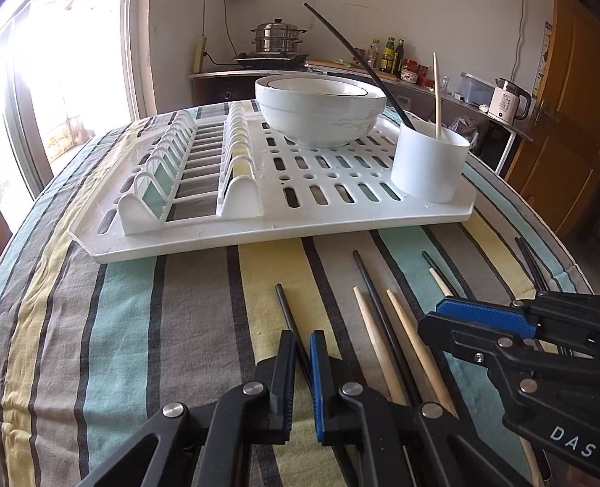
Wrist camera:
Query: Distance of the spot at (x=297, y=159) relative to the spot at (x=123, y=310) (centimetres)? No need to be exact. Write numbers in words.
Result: twenty-two centimetres
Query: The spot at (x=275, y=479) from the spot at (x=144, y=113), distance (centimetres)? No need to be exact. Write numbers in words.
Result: one hundred forty-seven centimetres
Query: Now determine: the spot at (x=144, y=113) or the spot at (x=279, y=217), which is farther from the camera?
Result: the spot at (x=144, y=113)
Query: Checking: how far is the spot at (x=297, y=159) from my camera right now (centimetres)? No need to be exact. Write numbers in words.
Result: twenty-seven centimetres
